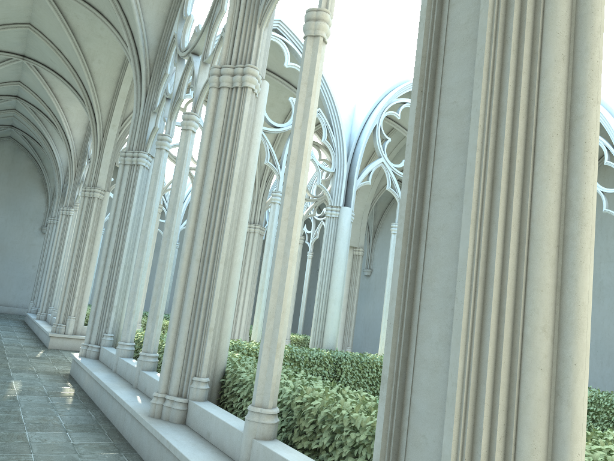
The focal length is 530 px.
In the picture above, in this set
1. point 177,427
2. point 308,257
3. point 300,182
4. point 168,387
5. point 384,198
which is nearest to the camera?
point 300,182

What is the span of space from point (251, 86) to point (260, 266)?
81.4 feet

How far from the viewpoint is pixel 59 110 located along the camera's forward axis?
16.8 meters

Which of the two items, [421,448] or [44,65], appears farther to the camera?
[44,65]

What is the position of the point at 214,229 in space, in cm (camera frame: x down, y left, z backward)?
(-1, 95, -545)

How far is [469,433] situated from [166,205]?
73.6 feet

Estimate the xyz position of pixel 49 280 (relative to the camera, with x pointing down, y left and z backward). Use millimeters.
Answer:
(1619, 8327, -17193)

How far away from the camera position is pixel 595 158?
2.15 m

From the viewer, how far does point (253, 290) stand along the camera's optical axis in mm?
15882

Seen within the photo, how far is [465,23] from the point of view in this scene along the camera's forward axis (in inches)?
101

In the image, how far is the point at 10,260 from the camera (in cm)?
2376

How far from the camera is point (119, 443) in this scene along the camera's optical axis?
5.42 m

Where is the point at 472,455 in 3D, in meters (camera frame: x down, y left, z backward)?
(0.86, -0.63, -2.03)

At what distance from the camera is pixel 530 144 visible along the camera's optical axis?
2.21 metres

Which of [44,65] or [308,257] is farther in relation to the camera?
[308,257]

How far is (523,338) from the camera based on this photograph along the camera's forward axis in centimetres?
207

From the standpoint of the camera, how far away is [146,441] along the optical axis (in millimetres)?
5024

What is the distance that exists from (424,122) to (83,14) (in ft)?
39.3

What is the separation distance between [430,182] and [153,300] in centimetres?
522

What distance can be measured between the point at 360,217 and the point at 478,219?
15.7 m

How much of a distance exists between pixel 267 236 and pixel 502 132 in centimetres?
912

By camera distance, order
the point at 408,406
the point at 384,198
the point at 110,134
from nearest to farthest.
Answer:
the point at 408,406 < the point at 110,134 < the point at 384,198

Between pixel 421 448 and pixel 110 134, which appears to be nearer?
pixel 421 448
